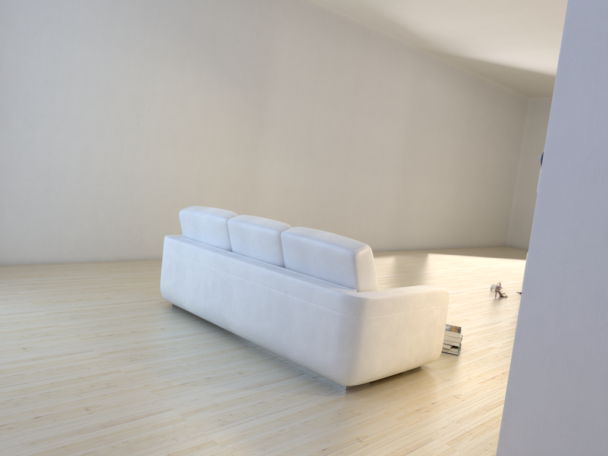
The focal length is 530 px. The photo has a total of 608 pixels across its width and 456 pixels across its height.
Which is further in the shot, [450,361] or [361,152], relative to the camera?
[361,152]

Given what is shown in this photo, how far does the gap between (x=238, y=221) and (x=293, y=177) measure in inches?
155

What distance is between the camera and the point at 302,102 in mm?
7463

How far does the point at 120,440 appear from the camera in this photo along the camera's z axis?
2215 millimetres

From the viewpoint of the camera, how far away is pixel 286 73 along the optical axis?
7177 mm

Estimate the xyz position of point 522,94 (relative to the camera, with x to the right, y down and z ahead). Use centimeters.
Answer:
(504, -309, 1216)

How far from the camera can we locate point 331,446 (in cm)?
236

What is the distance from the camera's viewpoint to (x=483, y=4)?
670cm

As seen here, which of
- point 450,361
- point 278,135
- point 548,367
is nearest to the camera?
point 548,367

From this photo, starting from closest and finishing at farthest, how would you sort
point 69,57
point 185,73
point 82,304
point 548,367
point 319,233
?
point 548,367, point 319,233, point 82,304, point 69,57, point 185,73

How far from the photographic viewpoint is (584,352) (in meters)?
2.03

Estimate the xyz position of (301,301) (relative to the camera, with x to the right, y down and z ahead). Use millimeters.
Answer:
(-12, 437, 3114)

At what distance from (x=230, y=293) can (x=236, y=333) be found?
28cm

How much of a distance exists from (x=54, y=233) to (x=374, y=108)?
5.29 m

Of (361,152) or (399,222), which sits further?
(399,222)

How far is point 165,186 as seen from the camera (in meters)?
6.15

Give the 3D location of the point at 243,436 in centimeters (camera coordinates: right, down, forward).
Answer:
(-27, 93, 236)

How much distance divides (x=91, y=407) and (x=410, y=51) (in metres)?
8.12

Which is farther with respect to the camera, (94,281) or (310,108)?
(310,108)

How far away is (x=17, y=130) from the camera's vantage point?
498 cm

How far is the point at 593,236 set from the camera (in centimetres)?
201

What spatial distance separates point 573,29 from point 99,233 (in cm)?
495

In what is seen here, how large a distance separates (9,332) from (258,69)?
463cm
